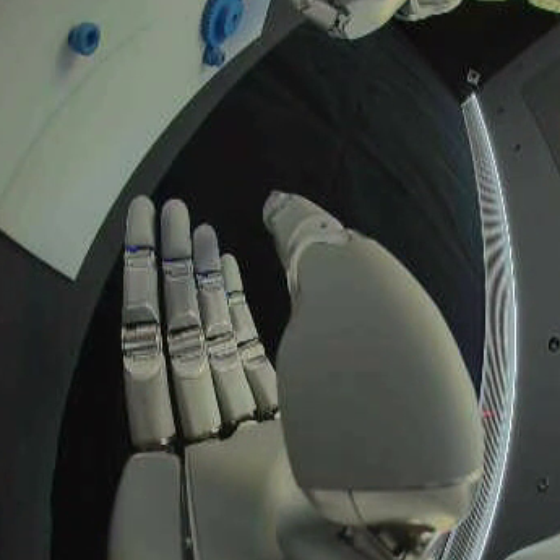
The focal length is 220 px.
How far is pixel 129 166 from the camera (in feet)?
0.575

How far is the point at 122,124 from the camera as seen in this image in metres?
0.139

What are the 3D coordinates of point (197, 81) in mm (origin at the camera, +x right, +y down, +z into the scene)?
(-102, -190, 212)

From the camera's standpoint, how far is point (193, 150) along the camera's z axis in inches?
10.64

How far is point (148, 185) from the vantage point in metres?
0.230

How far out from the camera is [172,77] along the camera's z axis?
17.0 centimetres

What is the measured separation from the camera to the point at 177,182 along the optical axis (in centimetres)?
25.7

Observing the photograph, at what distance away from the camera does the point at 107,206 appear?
0.552 ft

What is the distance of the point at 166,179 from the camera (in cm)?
25.2

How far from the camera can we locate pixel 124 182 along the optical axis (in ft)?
0.586
